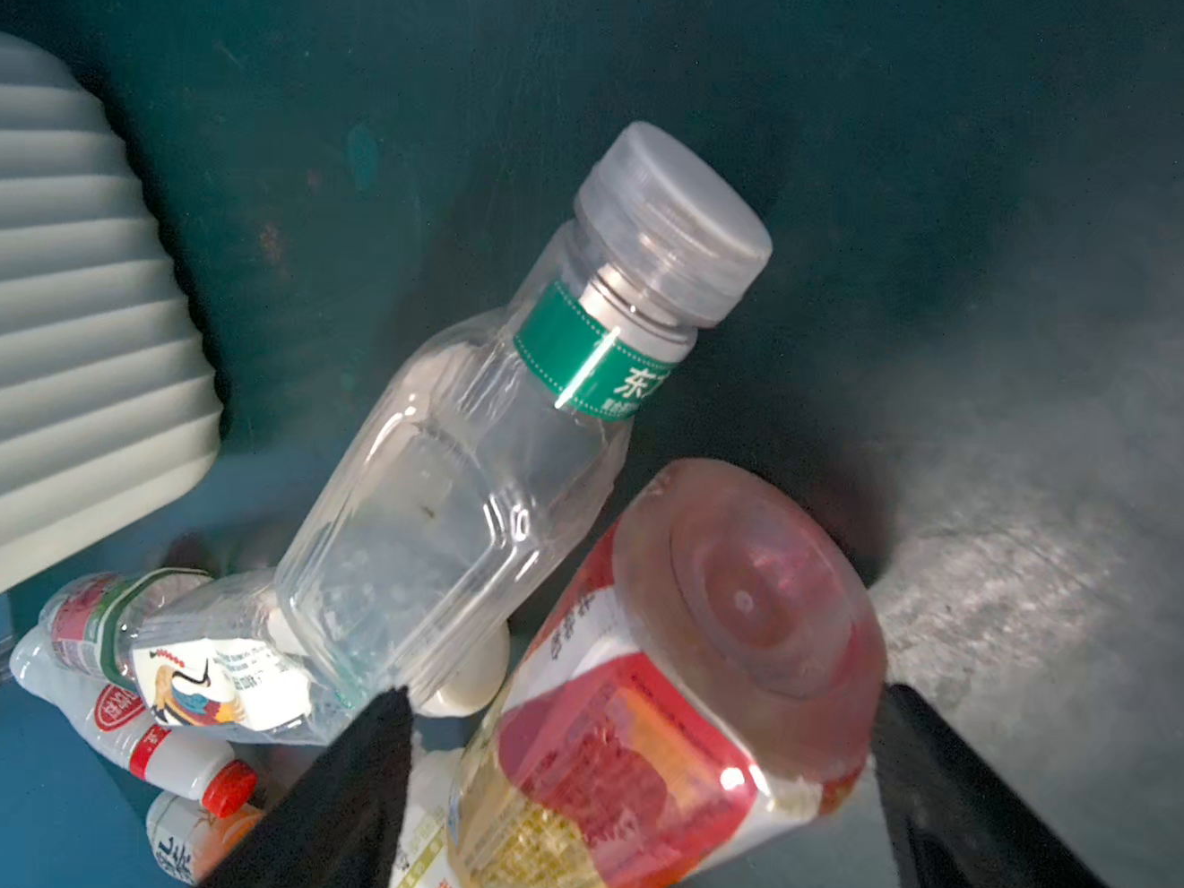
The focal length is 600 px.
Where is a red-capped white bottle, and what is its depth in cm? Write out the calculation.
Pixel: (182, 760)
Edge pixels: (13, 655), (246, 799)
Size in the image = sqrt((246 - 13)^2 + (799 - 655)^2) = 274 px
Physical size: about 20.8 cm
Depth = focal length * physical size / size in the image = 600 * 20.8 / 274 = 45.5 cm
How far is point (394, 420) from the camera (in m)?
0.141
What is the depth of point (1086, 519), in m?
0.126
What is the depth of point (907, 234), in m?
0.127
